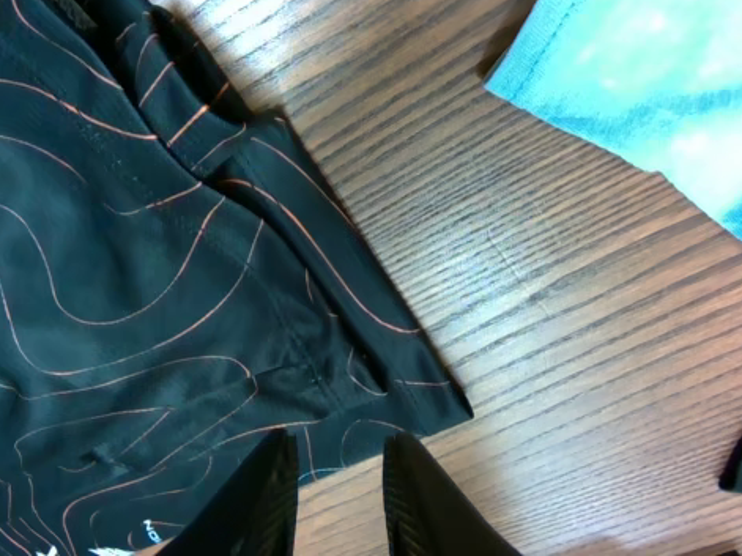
hand-frame displacement to the light-blue garment at (692, 76) ... 96 mm to the right; 62 mm up; 76 mm forward
camera depth of the black garment at (120, 303) ... 177 mm
sideways offset of the black garment at (120, 303) from fingertips ... 76 mm to the left
